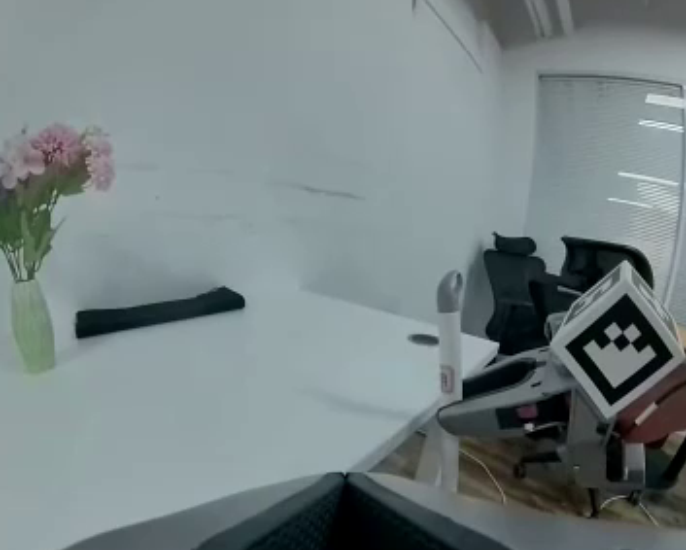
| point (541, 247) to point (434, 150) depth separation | 558 mm. |
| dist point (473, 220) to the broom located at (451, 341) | 1822 mm. |
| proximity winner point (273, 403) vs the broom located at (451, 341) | The broom located at (451, 341). |
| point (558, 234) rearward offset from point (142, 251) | 1279 mm. |
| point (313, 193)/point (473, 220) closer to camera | Point (313, 193). |
